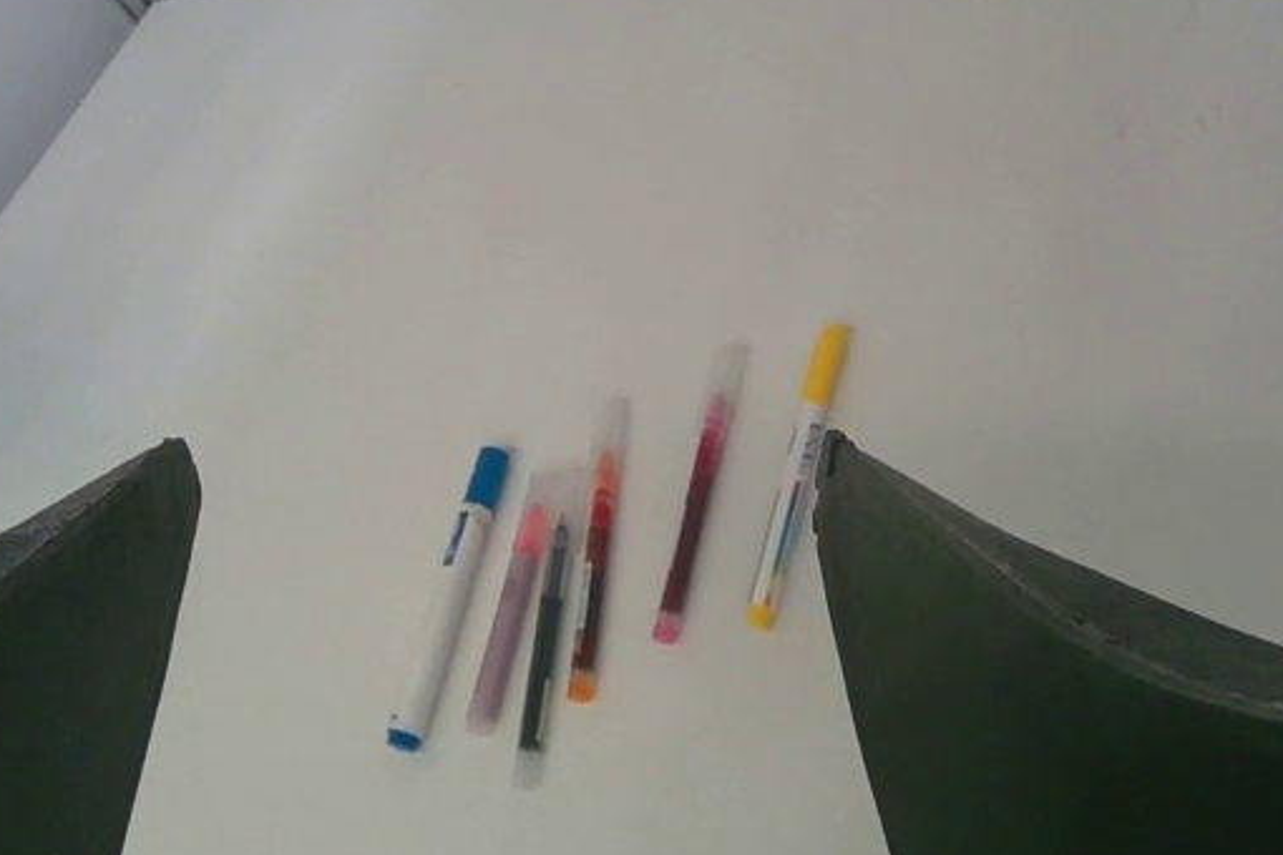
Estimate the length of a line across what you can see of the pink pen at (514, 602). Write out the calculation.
Physical size ≈ 12.3 cm
Edges: (477, 731), (553, 468)
Apparent size = √((553 - 477)² + (731 - 468)²) = 274 px
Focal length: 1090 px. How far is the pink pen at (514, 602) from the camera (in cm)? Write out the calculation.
Depth = focal length · physical size / apparent size = 1090 · 12.3 / 274 = 48.9 cm
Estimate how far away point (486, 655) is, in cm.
46.9
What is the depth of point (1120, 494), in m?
0.39
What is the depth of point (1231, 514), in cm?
37.4
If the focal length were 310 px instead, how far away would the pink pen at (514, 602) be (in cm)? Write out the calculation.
Depth = focal length · physical size / apparent size = 310 · 12.3 / 274 = 13.9 cm
